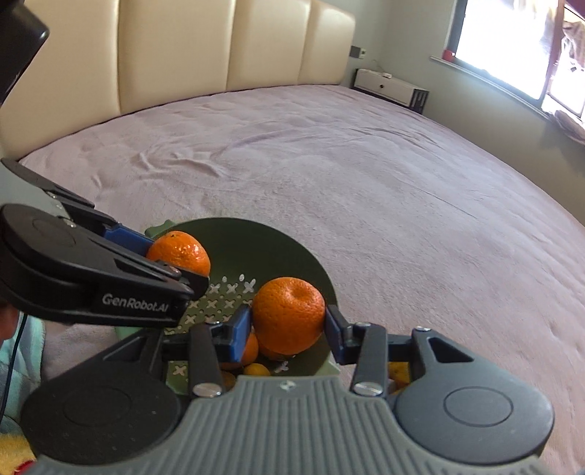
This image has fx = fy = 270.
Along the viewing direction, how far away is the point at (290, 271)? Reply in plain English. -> Looks like 29.3 cm.
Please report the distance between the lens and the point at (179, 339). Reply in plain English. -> 9.1 cm from the camera.
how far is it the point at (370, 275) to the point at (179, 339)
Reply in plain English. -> Close to 31.6 cm.
